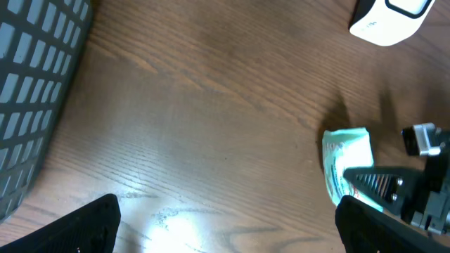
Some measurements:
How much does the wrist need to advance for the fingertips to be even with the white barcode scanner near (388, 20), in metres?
0.319

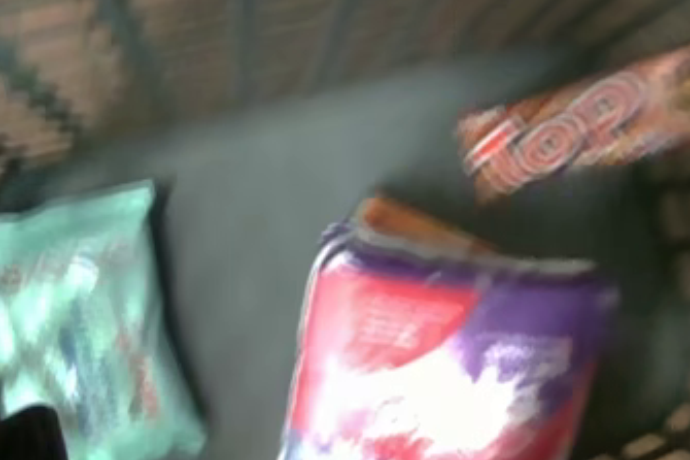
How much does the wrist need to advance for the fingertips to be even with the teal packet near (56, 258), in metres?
0.205

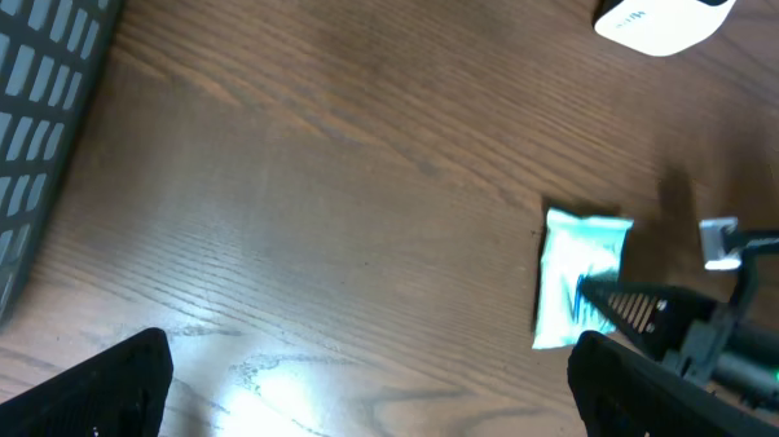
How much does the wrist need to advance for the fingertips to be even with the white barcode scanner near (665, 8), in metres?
0.318

